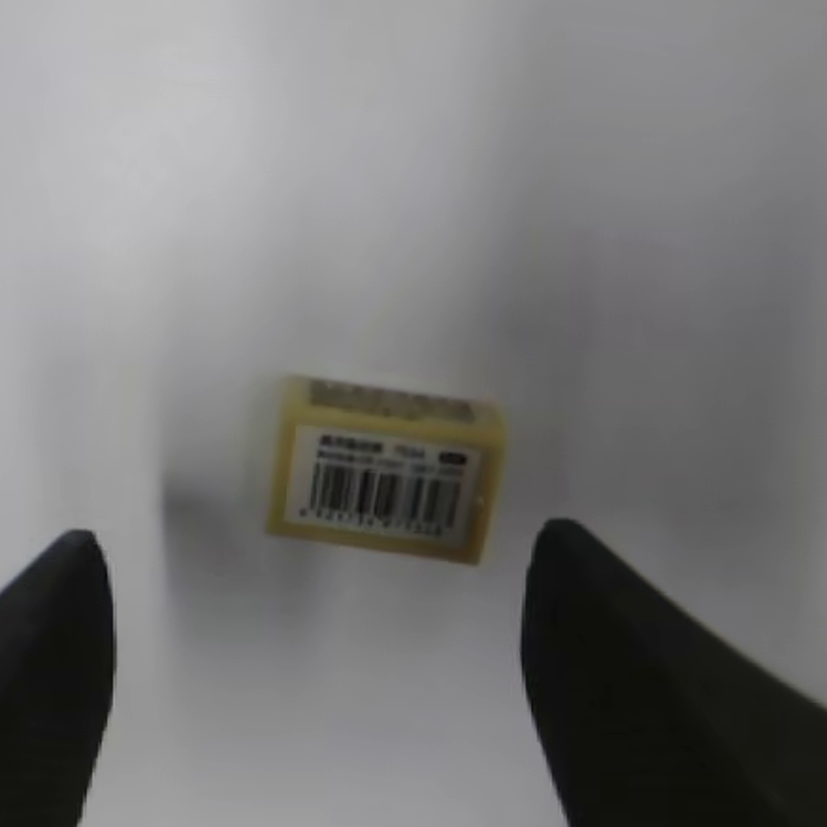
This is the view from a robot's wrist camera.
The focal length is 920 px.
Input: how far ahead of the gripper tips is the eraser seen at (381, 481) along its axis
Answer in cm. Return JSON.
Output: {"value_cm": 1.1}
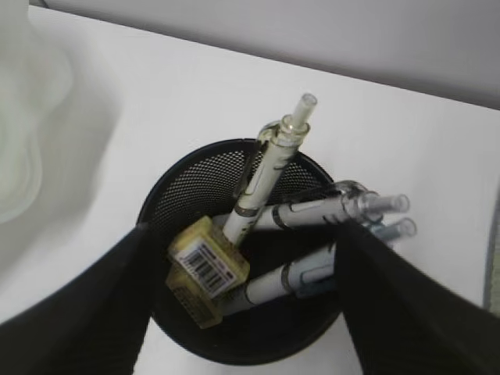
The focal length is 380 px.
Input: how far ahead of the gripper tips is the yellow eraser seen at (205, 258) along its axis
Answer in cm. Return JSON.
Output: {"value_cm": 3.7}
